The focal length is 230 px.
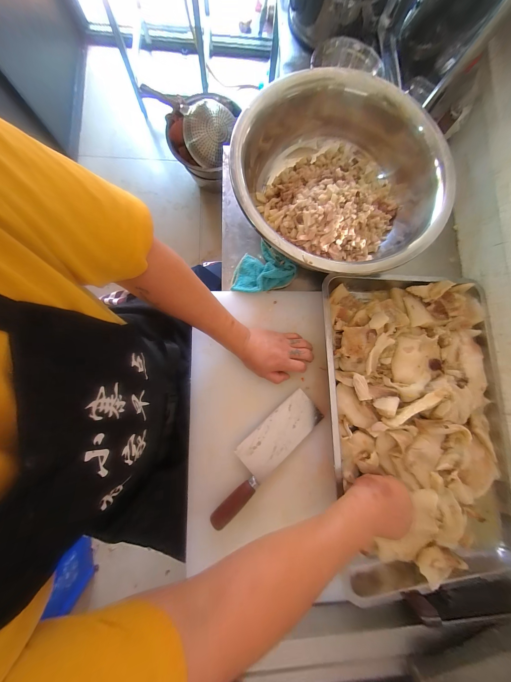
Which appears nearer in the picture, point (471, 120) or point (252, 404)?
point (252, 404)

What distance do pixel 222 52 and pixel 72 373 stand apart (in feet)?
7.476

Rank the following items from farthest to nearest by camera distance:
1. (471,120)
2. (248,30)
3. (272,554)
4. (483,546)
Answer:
(248,30) > (471,120) > (483,546) > (272,554)

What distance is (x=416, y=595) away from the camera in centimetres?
40.3

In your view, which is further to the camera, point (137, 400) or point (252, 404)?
point (252, 404)

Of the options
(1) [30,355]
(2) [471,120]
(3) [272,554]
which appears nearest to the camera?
(1) [30,355]

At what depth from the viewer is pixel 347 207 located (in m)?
0.470

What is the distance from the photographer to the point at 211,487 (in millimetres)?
429

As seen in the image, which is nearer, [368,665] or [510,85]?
[368,665]

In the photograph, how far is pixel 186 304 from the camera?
1.168 ft

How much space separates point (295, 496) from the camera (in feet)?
1.475

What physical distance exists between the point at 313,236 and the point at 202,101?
1149 millimetres

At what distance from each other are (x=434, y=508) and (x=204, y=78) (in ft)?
8.365

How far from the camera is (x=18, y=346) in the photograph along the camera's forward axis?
0.164 meters

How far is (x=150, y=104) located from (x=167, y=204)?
18.59 inches

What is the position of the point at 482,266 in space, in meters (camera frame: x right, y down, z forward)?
(0.534, -0.174, 0.537)

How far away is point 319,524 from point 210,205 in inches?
62.14

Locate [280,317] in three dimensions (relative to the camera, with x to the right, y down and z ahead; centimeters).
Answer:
(5.4, -5.0, 49.9)

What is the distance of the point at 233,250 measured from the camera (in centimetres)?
54.4

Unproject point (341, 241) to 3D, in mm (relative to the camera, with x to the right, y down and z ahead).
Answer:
(187, -214, 495)

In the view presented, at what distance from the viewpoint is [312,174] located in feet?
1.716

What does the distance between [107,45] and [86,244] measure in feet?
6.180

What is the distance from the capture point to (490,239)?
518mm
